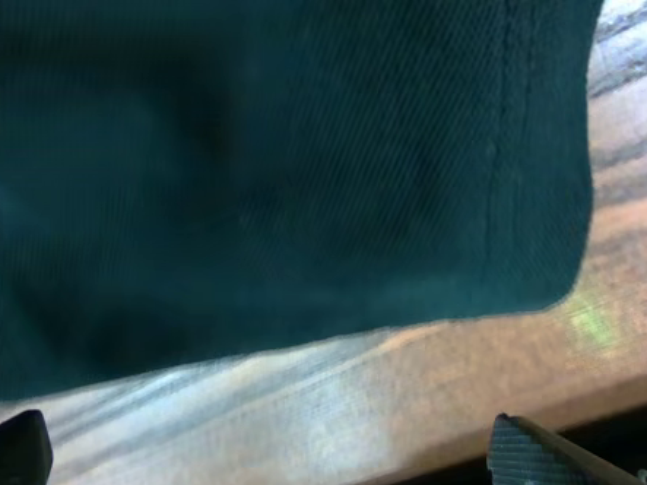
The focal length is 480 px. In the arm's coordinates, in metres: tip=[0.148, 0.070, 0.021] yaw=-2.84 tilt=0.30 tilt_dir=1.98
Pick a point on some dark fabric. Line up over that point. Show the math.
Dark fabric: at (146, 184)
Going straight down, the gripper lands at: (276, 309)
Error right in the picture ≈ -0.027 m
Error up in the picture ≈ 0.035 m
Picture right, in the arm's axes = (cos(yaw), sin(yaw)) = (cos(-2.84), sin(-2.84)) = (-0.955, -0.297)
Picture up, in the arm's axes = (-sin(yaw), cos(yaw)) = (0.297, -0.955)
Move = error right × picture right + error up × picture up = -0.027 × (-0.955, -0.297) + 0.035 × (0.297, -0.955) = (0.036, -0.025) m
Goal = tip + move = (0.148, 0.070) + (0.036, -0.025) = (0.184, 0.045) m
Distance to move = √(0.036² + (-0.025)²) = 0.044 m
Lined up before moving (within 0.02 m)? 0.044 ≥ 0.02, so no
